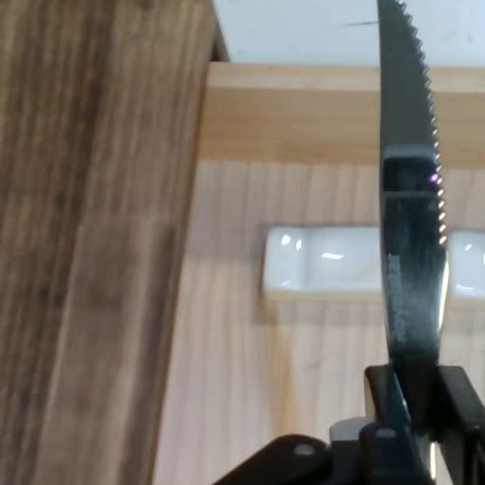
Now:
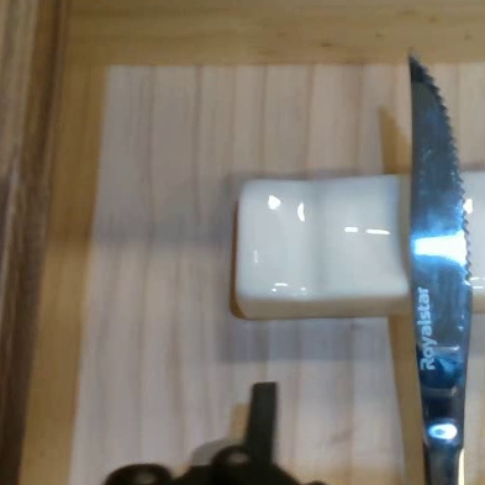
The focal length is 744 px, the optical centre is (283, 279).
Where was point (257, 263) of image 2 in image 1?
[274, 271]
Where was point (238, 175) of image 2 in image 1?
[266, 223]
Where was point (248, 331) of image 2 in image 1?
[267, 308]
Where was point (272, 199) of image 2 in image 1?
[285, 237]
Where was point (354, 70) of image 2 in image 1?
[334, 167]
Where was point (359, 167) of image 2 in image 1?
[333, 221]
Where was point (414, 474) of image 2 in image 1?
[353, 386]
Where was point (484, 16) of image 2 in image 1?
hidden
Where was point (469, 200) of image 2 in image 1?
hidden
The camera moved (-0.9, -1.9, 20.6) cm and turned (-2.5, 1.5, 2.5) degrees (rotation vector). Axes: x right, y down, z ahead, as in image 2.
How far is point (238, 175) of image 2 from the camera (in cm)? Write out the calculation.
Match in image 1: (266, 223)
Lens distortion: small
With the camera's turn undone = (266, 223) rotated by (2.5, -1.5, -2.5) degrees = (243, 191)
Disparity in y = 191 - 175 = 16 px
Pixels from centre = 191 - 279 = -88 px
Depth = (focal length · move down - pixels from centre · move ahead) / disparity = (744 · (-1.9) - (-88) · 20.6) / 16 = (-1413.6 - (-1812.8)) / 16 = 399.2 / 16 = 24.9 cm
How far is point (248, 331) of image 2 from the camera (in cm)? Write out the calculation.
Match in image 1: (267, 308)
Lens distortion: small
With the camera's turn undone = (267, 308) rotated by (2.5, -1.5, -2.5) degrees = (248, 277)
Disparity in y = 277 - 331 = -54 px
Pixels from centre = 277 - 279 = -2 px
Depth = (focal length · move down - pixels from centre · move ahead) / disparity = (744 · (-1.9) - (-2) · 20.6) / (-54) = (-1413.6 - (-41.2)) / (-54) = -1372.4 / (-54) = 25.4 cm
